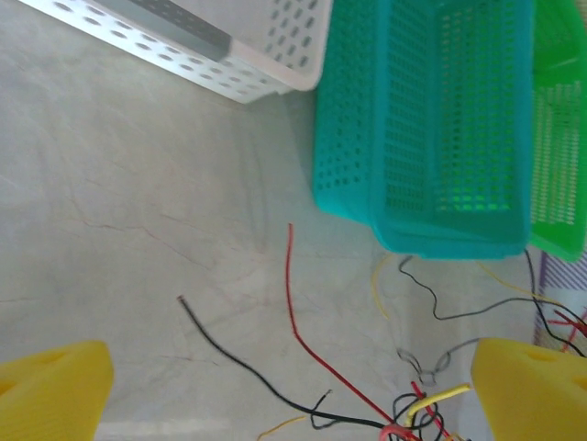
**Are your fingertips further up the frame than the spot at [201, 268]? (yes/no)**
no

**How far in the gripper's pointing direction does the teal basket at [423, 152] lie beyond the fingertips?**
~36.7 cm

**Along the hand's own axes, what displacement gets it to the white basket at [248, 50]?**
2.3 cm left, 7.1 cm up, 15.6 cm forward

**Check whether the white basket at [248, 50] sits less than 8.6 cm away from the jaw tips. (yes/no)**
no

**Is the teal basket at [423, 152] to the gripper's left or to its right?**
right

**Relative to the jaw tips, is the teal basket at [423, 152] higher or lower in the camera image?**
higher

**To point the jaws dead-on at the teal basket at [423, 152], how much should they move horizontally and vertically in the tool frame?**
16.6 cm right, 4.5 cm down

